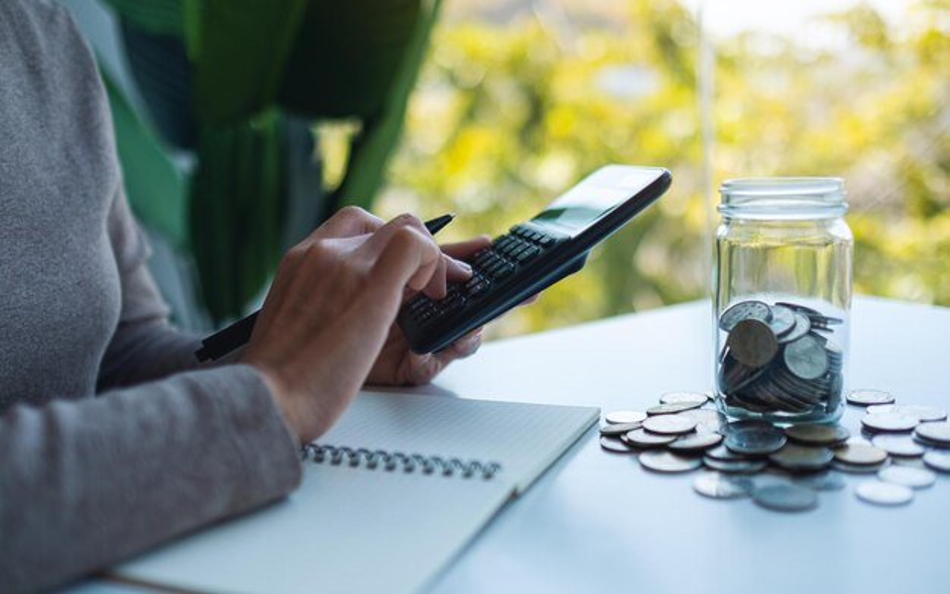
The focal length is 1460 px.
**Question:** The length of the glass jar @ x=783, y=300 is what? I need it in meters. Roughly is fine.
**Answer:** In the real world, the longest dimension of the glass jar @ x=783, y=300 is about 0.12 meters.

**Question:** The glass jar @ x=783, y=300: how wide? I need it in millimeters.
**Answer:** The width of the glass jar @ x=783, y=300 is 66 millimeters.

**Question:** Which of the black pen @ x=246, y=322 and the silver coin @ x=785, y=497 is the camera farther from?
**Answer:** Of the black pen @ x=246, y=322 and the silver coin @ x=785, y=497, the more distant from the viewpoint is the black pen.

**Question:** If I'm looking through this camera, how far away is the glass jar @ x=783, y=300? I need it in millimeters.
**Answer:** The glass jar @ x=783, y=300 sits 731 millimeters from the camera.

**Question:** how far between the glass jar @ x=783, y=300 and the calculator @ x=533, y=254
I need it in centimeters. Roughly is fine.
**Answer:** The glass jar @ x=783, y=300 and the calculator @ x=533, y=254 are 13 centimeters apart.

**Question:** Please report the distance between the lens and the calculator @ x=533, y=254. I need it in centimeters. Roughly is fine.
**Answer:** From where the picture was taken, the calculator @ x=533, y=254 is about 72 centimeters away.

